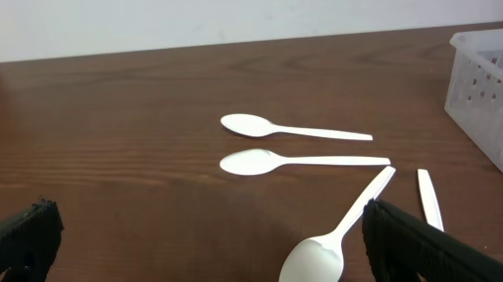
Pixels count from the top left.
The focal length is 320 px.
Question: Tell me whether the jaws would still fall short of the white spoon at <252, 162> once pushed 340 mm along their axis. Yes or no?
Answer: no

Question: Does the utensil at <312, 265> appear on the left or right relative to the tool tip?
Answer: right

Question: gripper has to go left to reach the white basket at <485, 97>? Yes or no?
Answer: no

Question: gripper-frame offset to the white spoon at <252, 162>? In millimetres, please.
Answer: 48 mm right / 134 mm down / 209 mm forward

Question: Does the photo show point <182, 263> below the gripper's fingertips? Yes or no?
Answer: yes

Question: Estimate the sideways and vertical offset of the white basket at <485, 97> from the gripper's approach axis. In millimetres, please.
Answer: 258 mm right / 53 mm down

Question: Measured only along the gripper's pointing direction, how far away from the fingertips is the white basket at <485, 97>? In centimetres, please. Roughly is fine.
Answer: about 20 cm

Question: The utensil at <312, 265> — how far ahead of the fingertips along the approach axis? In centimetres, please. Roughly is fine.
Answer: about 9 cm

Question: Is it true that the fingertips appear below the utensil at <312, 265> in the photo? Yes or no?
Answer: no

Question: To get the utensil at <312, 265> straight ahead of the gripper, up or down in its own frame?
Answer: down

